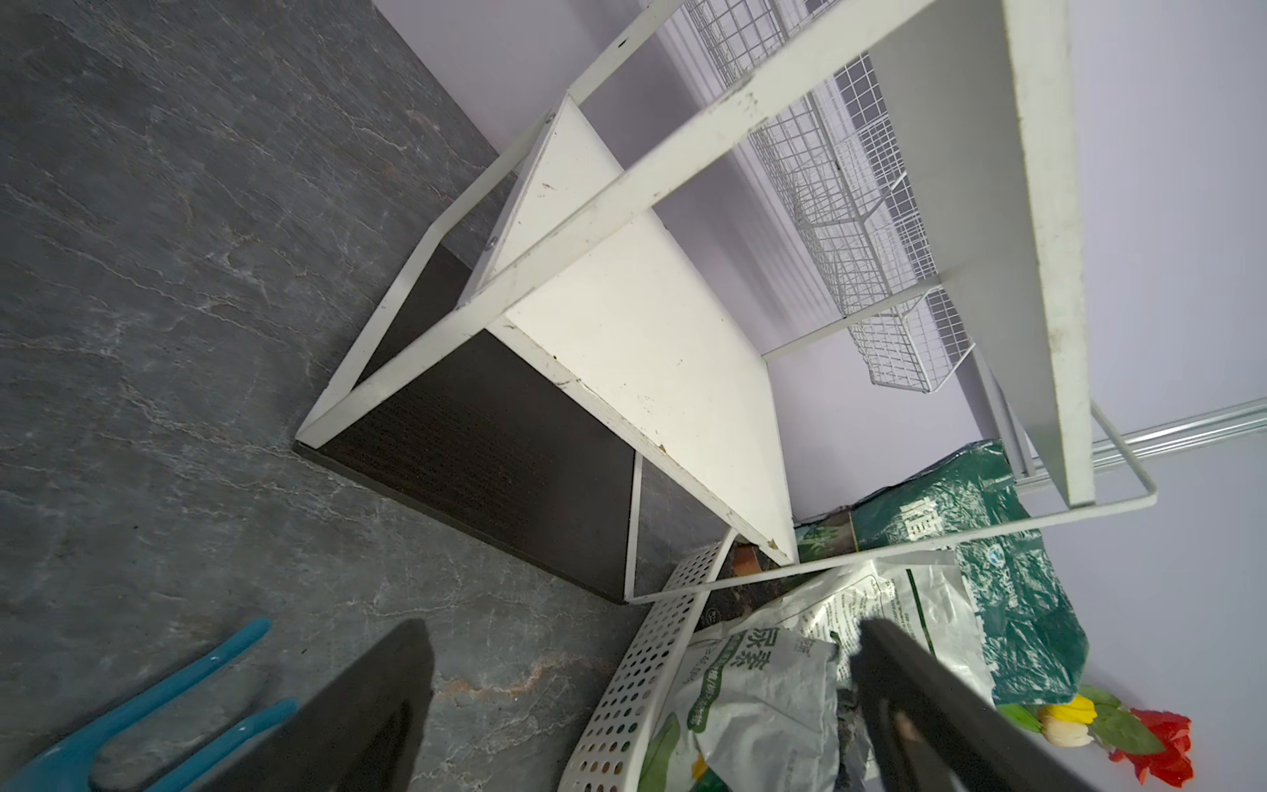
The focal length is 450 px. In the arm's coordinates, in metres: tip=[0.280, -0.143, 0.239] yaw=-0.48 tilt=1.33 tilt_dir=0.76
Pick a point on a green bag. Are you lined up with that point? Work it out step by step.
Green bag: pixel (961, 496)
Spot straight below the gripper: (238, 717)
Offset right in the image: about 0.386 m
Offset up in the image: about 0.166 m
Image right, in the arm's axes = (cos(yaw), sin(yaw)) = (cos(-0.48), sin(-0.48)) = (0.887, -0.462)
Image up, in the arm's axes = (-sin(yaw), cos(yaw)) = (0.462, 0.887)
Move = offset right * image right + offset up * image up = 0.386 * (0.887, -0.462) + 0.166 * (0.462, 0.887) = (0.419, -0.031) m
New position = tip + move = (0.280, -0.143) + (0.419, -0.031) = (0.699, -0.174) m
Distance to move = sqrt(0.419^2 + (-0.031)^2) = 0.420 m
Lined up (within 0.02 m)? 0.420 >= 0.02, so no
